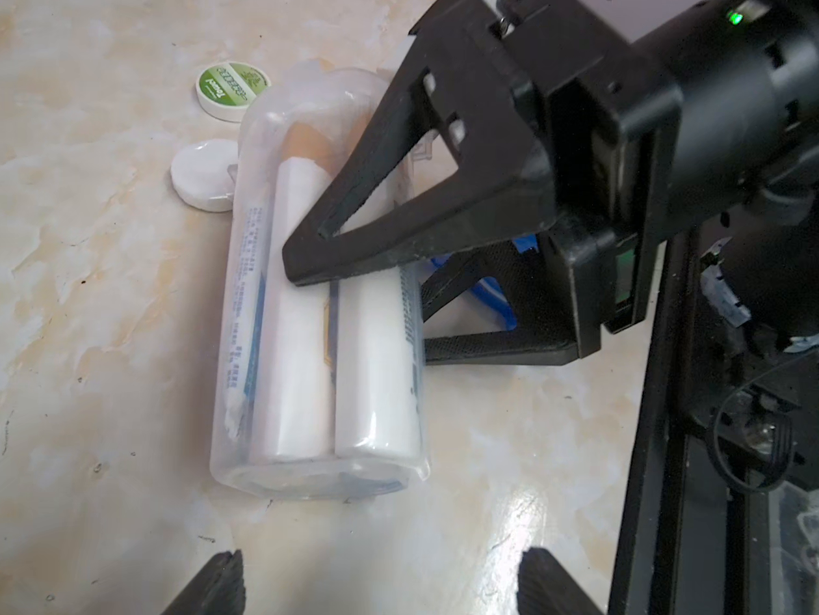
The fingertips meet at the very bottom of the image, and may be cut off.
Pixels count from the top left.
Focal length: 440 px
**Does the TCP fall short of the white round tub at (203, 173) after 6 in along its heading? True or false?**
true

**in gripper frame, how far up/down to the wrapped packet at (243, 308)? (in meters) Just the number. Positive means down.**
-0.03

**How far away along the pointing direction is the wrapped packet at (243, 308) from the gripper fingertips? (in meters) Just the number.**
0.06

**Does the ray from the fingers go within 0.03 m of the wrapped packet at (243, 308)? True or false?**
false

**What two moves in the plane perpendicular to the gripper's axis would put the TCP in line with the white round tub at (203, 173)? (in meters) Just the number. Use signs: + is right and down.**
-0.09, -0.05

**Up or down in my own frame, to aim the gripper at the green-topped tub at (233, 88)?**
up

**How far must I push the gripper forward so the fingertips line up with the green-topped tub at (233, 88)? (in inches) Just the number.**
10

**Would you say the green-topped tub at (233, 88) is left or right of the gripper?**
left

